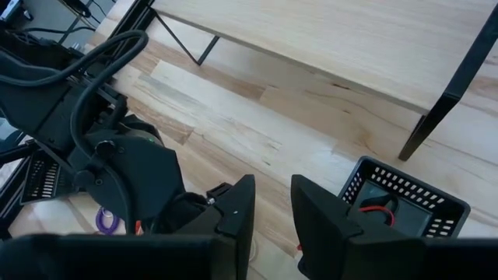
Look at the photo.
[request] Along the line the hand is pointing, how far ahead of the fingertips does the black basket near x=431, y=215 lie? A rough figure will do.
[reply] 153mm
[request] Please give the horizontal and the vertical move that line up the jaws with the black basket near x=431, y=215. A rough figure will do.
[reply] right: 206mm and down: 132mm
